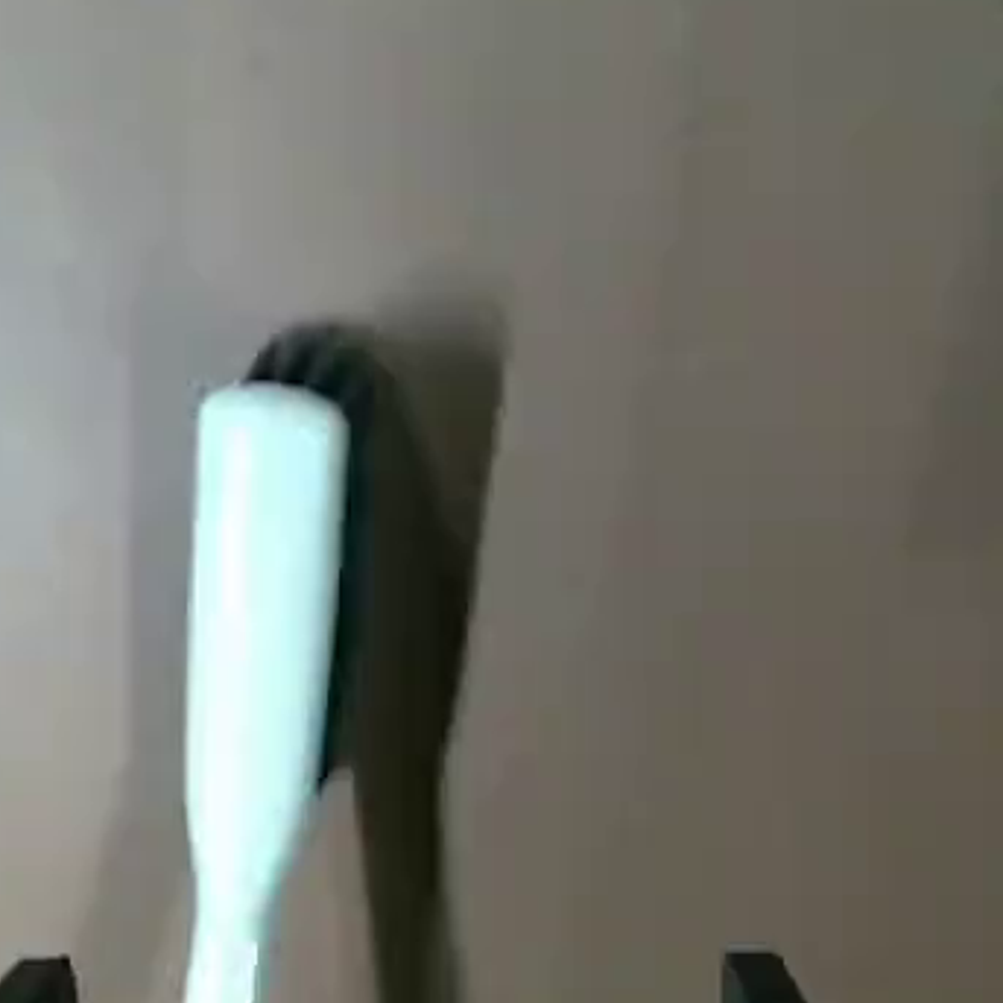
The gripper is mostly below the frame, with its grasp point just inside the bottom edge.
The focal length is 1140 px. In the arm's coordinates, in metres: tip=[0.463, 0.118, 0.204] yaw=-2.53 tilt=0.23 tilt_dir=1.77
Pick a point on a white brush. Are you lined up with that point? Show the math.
White brush: at (270, 443)
Spot straight below the gripper: (507, 539)
Error right in the image ≈ -0.055 m
Error up in the image ≈ 0.041 m
Image right, in the arm's axes = (cos(yaw), sin(yaw)) = (cos(-2.53), sin(-2.53)) = (-0.819, -0.574)
Image up, in the arm's axes = (-sin(yaw), cos(yaw)) = (0.574, -0.819)
Move = error right · image right + error up · image up = -0.055 · (-0.819, -0.574) + 0.041 · (0.574, -0.819) = (0.069, -0.002) m
Goal = tip + move = (0.463, 0.118) + (0.069, -0.002) = (0.532, 0.116) m
Length of the move = √(0.069² + (-0.002)²) = 0.069 m
Lined up (within 0.02 m)? 0.069 ≥ 0.02, so no
